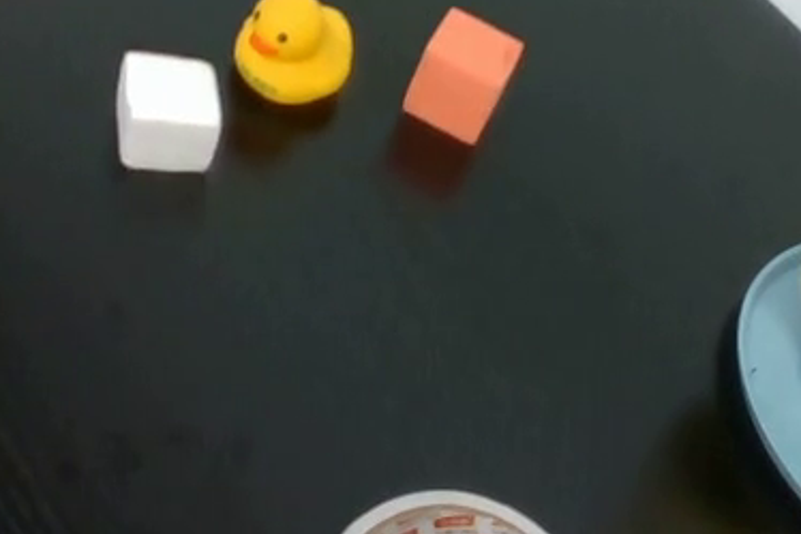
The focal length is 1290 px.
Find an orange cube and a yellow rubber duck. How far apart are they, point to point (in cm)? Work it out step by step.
Orange cube: at (470, 58), depth ≈ 51.0 cm
Yellow rubber duck: at (294, 48), depth ≈ 49.5 cm
Offset across the image ≈ 6.7 cm
Depth offset = 51.0 − 49.5 = 1.5 cm
Total distance = √(offset across the image² + depth offset²) = √(6.7² + 1.5²) = 6.9 cm
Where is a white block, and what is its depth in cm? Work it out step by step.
Location: (170, 123)
Edges: (170, 56), (170, 170)
Size in the image = 170 − 56 = 114 px
Actual size ≈ 4.2 cm
Depth = focal length × actual size / size in the image = 1290 × 4.2 / 114 = 47.5 cm
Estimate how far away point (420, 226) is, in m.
0.49
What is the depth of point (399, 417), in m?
0.43
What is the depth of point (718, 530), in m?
0.45
